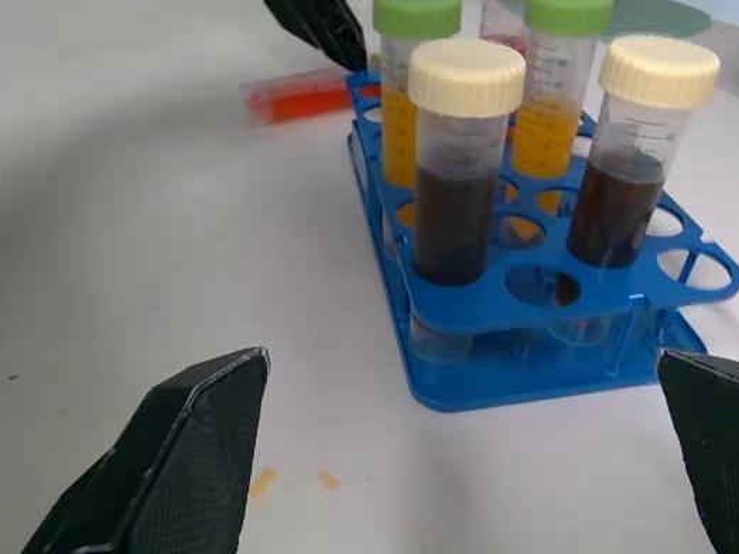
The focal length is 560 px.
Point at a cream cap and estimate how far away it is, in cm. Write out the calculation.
Position in the image: (462, 78)
Endpoints: (410, 72), (523, 83)
Size in the image = √((523 − 410)² + (83 − 72)²) = 114 px
Physical size ≈ 3.2 cm
Distance from the camera = focal length × physical size / size in the image = 560 × 3.2 / 114 = 15.7 cm
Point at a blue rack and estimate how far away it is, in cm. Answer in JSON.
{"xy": [534, 346], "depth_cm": 22.9}
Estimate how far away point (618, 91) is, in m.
0.170
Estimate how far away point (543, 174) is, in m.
0.257
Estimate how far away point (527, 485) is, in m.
0.193
